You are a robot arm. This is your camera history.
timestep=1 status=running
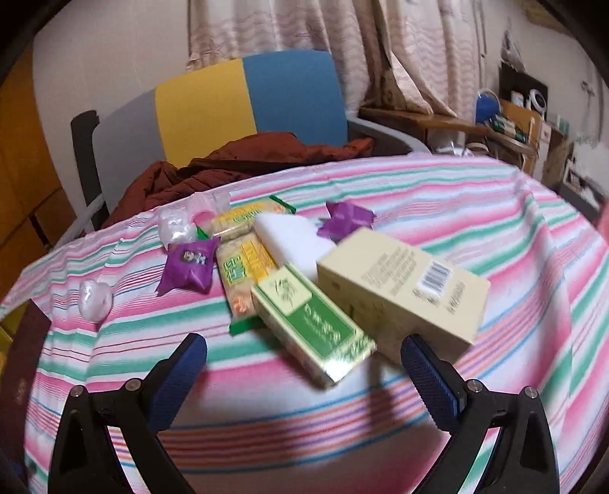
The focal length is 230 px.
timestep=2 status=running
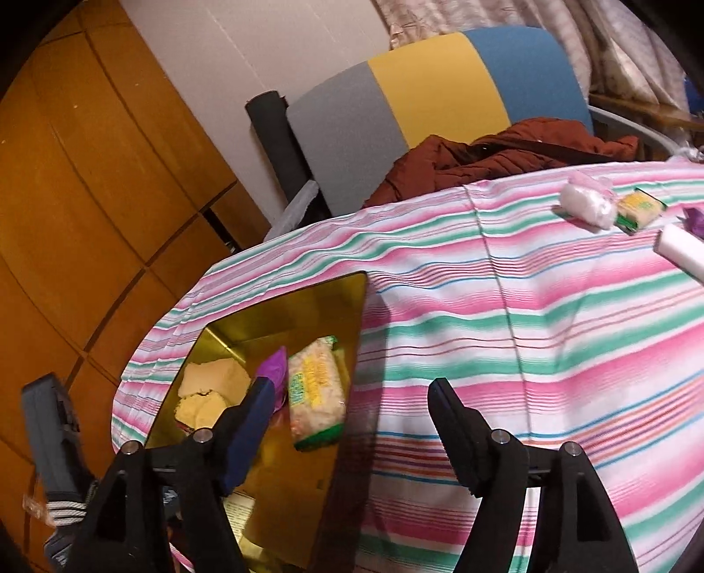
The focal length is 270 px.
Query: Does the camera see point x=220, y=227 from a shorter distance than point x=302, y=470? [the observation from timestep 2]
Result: no
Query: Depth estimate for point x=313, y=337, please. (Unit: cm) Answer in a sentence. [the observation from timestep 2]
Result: It's roughly 29.6 centimeters from the lens.
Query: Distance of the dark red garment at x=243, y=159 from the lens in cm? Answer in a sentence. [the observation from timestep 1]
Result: It's roughly 46.6 centimeters from the lens.
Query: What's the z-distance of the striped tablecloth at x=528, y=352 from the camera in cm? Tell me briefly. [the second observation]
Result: About 16.5 centimeters from the camera.
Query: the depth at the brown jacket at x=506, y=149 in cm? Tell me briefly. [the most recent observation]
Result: About 41.1 centimeters.
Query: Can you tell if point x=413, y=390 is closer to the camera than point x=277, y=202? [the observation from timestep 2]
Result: yes
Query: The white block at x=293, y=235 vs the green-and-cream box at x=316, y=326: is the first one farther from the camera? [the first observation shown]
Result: yes
